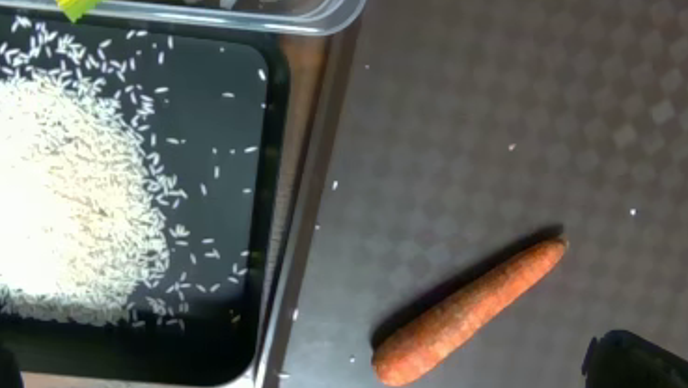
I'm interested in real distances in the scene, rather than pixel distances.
spatial distance pixel (552,357) to pixel (297,137): 20.7 cm
3D dist pixel (396,120) to pixel (4,21): 21.4 cm
pixel (552,357) distance from viewpoint: 38.5 cm
distance from camera to pixel (4,21): 29.5 cm
pixel (267,152) to pixel (69,215) straight line: 11.4 cm
